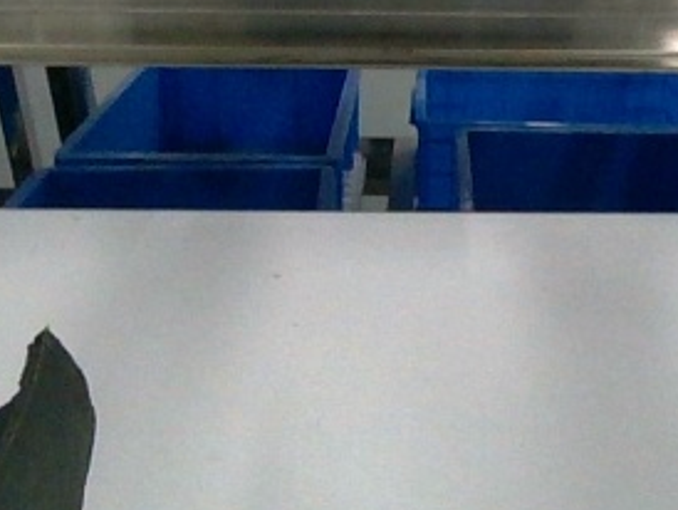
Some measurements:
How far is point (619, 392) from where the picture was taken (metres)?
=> Approximately 0.460 m.
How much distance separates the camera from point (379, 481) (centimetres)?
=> Roughly 42.5 cm.
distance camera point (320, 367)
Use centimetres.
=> About 48.3 cm.
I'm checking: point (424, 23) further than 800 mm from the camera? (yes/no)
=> no
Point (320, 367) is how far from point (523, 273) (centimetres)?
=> 12.8 cm
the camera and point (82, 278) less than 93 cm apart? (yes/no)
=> yes
